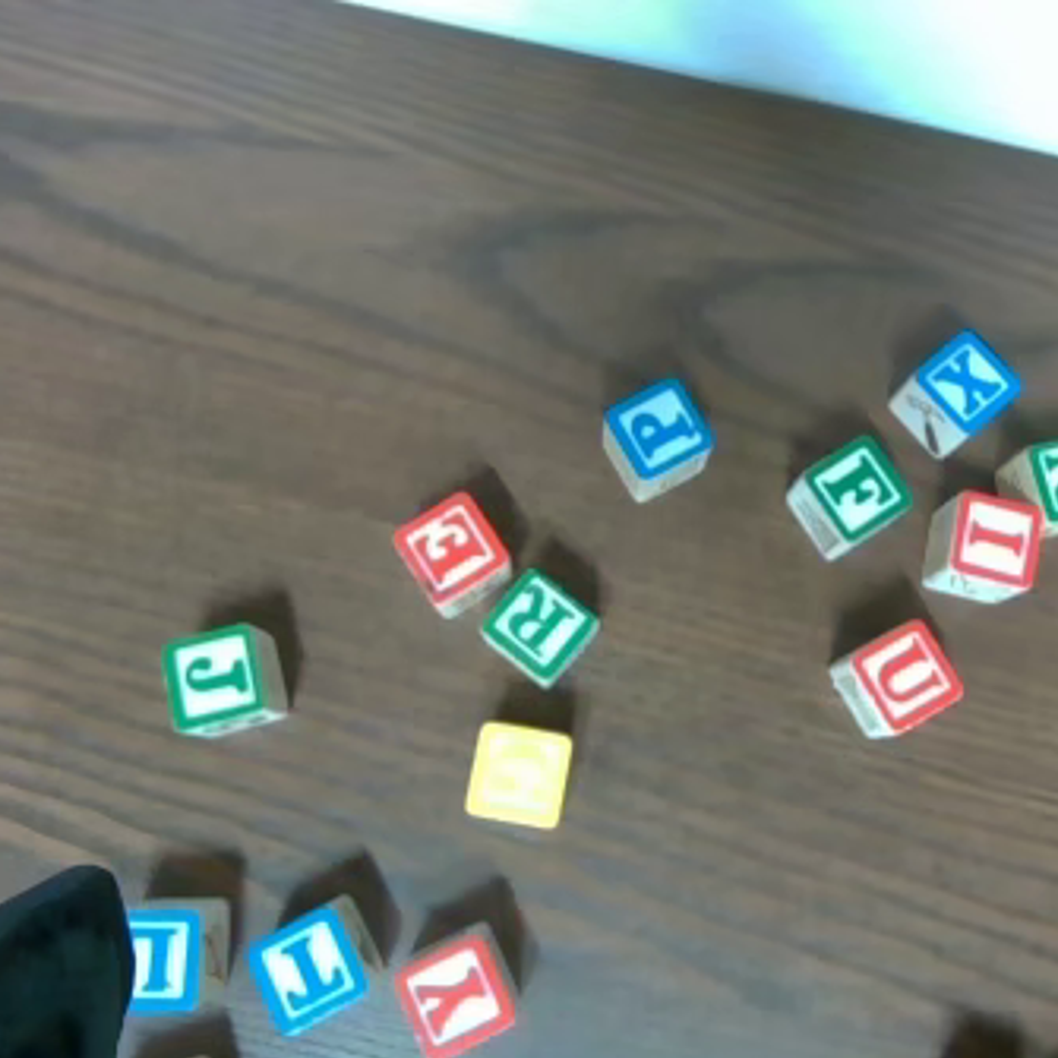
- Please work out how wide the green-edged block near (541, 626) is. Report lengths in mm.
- About 32 mm
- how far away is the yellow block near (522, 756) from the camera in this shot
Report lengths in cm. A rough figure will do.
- About 33 cm
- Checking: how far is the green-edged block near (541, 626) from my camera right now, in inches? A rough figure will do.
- About 14 in
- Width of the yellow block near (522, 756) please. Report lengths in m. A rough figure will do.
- About 0.03 m
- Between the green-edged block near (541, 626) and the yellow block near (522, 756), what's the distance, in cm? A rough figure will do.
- About 4 cm
